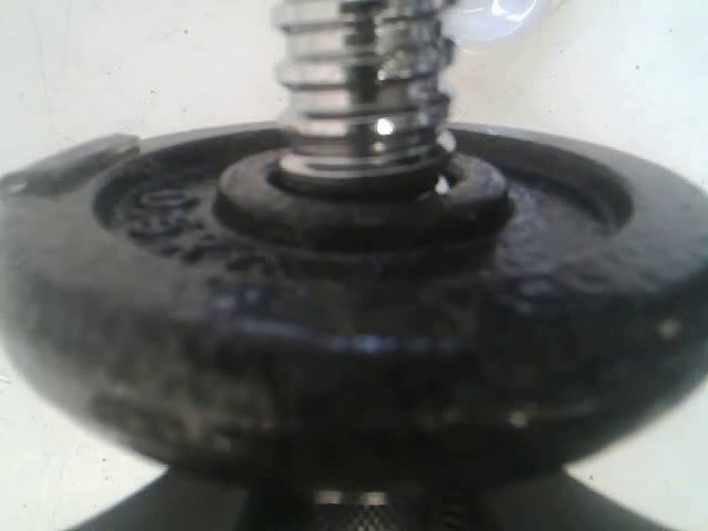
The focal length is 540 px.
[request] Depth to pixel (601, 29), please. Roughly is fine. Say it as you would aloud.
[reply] Twenty-one centimetres
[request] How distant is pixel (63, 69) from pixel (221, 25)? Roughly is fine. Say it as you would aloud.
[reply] Five centimetres
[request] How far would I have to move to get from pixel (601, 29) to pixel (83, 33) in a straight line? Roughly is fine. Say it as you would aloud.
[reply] Nineteen centimetres
